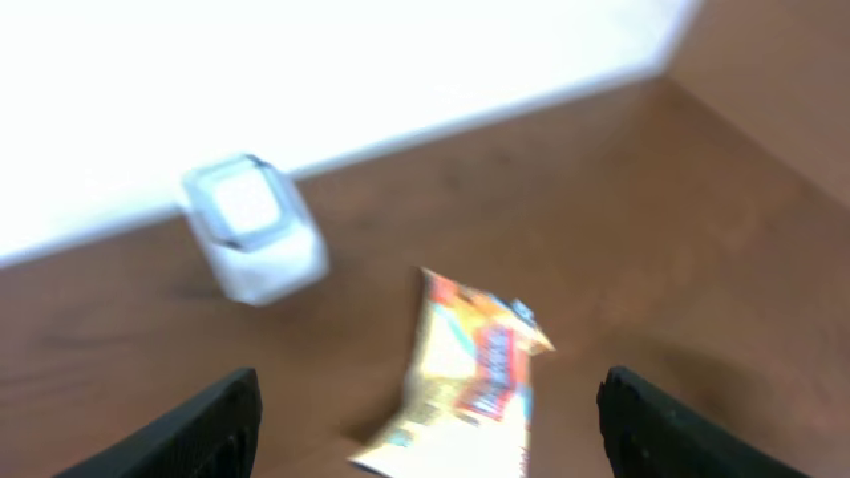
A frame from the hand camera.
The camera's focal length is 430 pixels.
Robot, how far forward along the approach axis is the snack bag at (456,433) from your fingertips?
1) 37.4 inches
2) 20.3 inches
3) 6.0 inches
4) 11.1 inches
Answer: 3
sideways offset the snack bag vs gripper
1) left: 0.8 inches
2) right: 0.8 inches
Answer: 2
The snack bag: how far above or below the gripper axis, as the wrist camera sees it?
1) down: 7.8 inches
2) up: 7.8 inches
Answer: 1
